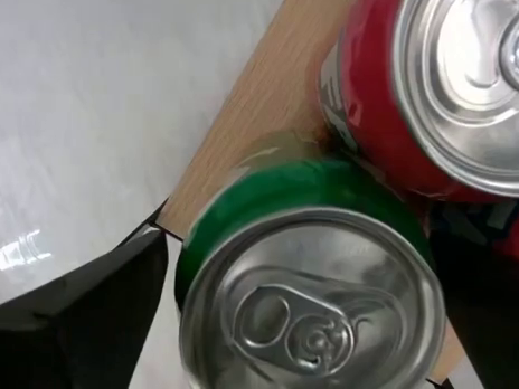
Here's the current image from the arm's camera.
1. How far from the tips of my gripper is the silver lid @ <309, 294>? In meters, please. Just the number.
0.033
